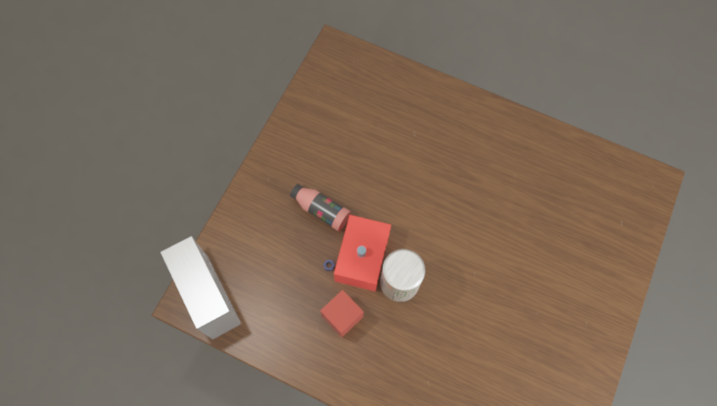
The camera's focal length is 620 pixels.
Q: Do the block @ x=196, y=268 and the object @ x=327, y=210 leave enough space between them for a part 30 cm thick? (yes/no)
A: No
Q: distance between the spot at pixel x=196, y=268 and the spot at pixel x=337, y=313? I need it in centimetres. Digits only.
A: 26
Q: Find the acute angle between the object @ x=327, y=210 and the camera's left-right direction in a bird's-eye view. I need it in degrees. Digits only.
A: 33
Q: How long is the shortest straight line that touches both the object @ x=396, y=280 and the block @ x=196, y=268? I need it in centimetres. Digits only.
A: 27
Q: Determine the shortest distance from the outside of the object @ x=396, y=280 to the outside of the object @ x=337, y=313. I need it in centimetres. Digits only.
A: 6
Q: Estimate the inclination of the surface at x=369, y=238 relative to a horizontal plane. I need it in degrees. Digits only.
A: 0
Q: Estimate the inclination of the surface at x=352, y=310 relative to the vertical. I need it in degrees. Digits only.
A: 90
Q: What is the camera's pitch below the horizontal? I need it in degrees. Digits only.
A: 69
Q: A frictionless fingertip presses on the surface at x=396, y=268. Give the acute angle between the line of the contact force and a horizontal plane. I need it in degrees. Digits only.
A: 90
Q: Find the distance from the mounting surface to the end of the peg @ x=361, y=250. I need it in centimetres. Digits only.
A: 2
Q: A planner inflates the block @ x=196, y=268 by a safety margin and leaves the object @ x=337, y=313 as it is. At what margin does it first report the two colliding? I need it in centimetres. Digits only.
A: 15
